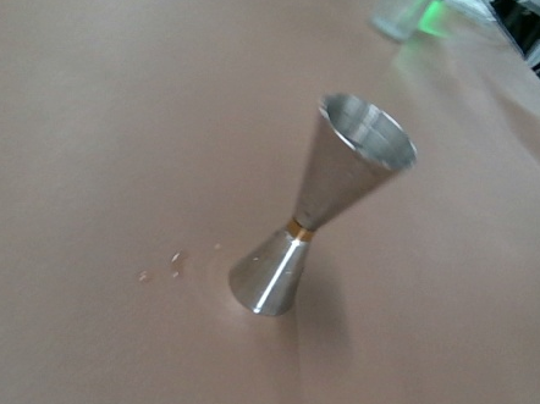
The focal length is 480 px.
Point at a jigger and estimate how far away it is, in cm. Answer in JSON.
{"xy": [260, 275], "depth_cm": 26.3}
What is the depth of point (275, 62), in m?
0.475
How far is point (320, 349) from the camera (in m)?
0.265
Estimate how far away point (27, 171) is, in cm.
25.2
